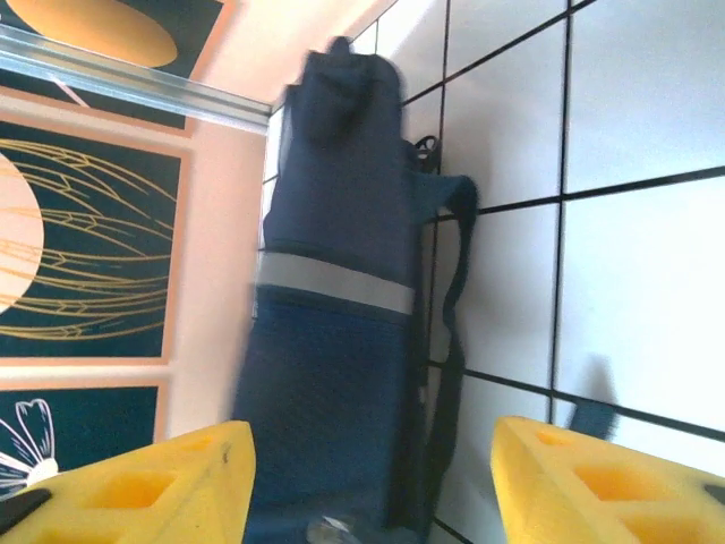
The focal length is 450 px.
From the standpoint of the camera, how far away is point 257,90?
652mm

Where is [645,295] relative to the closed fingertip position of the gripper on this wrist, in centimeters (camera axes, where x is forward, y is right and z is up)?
(9.8, 12.0, 2.6)

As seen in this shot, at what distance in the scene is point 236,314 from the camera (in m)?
0.713

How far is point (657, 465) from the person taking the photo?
0.068 metres

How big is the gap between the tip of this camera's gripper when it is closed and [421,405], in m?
0.224

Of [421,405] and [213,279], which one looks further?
[213,279]

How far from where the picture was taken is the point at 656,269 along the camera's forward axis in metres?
0.188

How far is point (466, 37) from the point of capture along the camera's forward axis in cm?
30.4

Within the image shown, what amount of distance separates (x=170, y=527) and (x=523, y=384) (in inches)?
8.61

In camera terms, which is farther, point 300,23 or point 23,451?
point 23,451

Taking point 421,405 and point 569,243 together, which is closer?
point 569,243

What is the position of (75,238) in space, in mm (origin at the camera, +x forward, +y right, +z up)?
(616, -399, 53)

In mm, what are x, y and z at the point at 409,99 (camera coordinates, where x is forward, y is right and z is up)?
(356, 38, 142)

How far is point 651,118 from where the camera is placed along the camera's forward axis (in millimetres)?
195

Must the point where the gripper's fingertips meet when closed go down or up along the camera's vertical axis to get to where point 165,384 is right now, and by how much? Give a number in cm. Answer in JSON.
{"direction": "down", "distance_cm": 12.8}

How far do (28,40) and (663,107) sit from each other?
70.2 centimetres

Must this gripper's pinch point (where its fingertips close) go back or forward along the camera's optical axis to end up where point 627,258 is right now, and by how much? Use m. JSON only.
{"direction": "forward", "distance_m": 0.106}

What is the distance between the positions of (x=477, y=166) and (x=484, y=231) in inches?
1.73

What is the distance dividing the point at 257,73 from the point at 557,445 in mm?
632

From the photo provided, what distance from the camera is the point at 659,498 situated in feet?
0.202

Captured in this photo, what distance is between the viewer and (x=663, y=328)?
0.184 m

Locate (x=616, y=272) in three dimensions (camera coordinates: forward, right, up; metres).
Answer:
(0.203, 0.116, 0.002)

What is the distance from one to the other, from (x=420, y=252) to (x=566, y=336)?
0.128 metres

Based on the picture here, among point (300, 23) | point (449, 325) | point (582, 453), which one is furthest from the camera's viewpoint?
point (300, 23)

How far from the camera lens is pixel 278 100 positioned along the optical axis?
2.190ft

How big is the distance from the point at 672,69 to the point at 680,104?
17 millimetres

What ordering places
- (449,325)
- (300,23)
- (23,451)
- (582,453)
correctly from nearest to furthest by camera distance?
(582,453) < (449,325) < (300,23) < (23,451)
